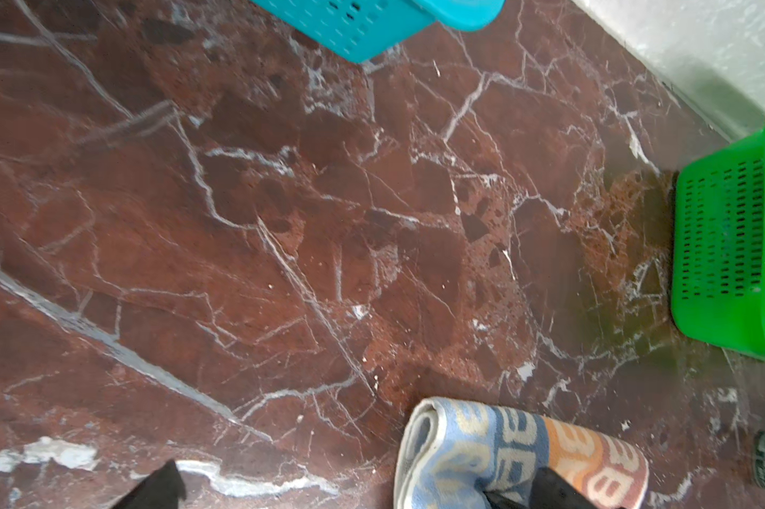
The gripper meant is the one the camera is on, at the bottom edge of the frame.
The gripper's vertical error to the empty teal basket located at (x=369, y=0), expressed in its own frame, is 0.130 meters up.
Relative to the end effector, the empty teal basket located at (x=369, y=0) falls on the right.
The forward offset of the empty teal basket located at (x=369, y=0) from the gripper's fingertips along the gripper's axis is 0.180 meters.
